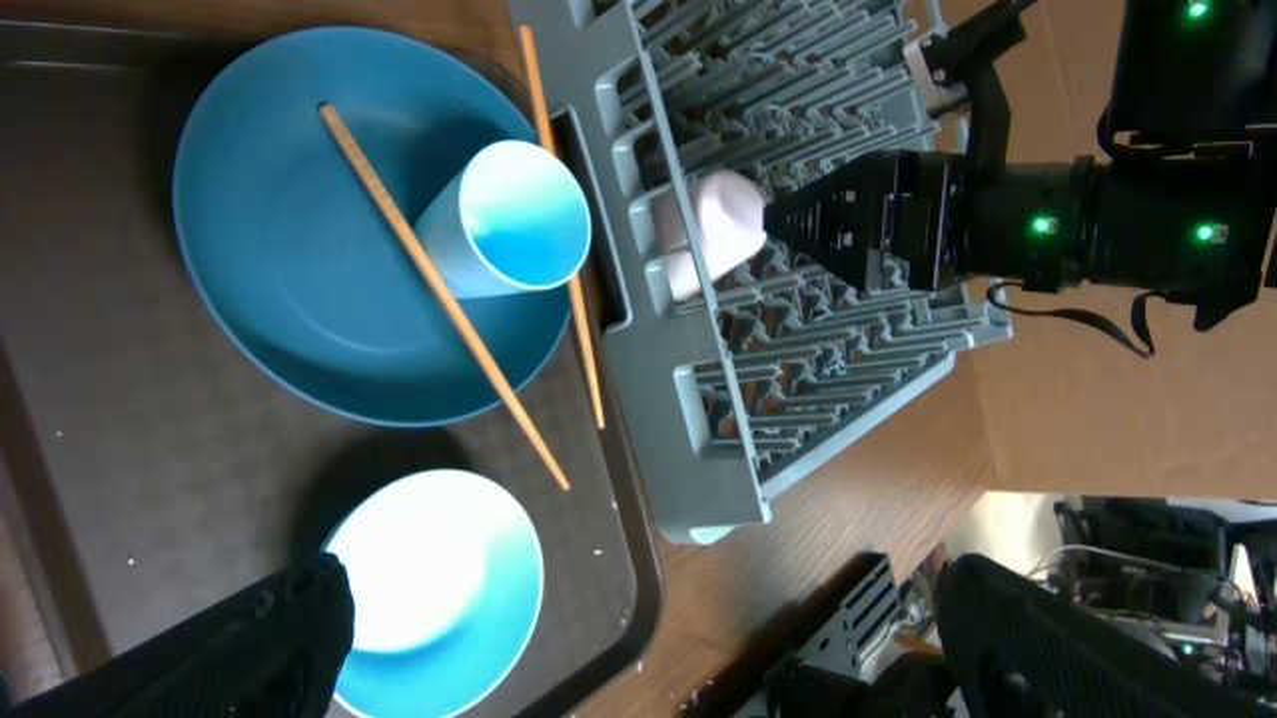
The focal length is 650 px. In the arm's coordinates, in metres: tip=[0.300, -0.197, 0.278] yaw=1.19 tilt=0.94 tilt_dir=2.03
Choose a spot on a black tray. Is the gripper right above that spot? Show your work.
Black tray: at (184, 477)
Spot straight below the gripper: (232, 512)
Gap right in the picture ~ -0.020 m
Gap up in the picture ~ 0.016 m
Picture right, in the arm's axes = (cos(yaw), sin(yaw)) = (cos(1.19), sin(1.19)) = (0.372, 0.928)
Picture up, in the arm's axes = (-sin(yaw), cos(yaw)) = (-0.928, 0.372)
Move = gap right * picture right + gap up * picture up = -0.020 * (0.372, 0.928) + 0.016 * (-0.928, 0.372) = (-0.022, -0.013) m
Target = tip + move = (0.300, -0.197) + (-0.022, -0.013) = (0.278, -0.210) m
Distance to move = sqrt((-0.022)**2 + (-0.013)**2) = 0.026 m
Lined up (within 0.02 m)? 0.026 >= 0.02, so no
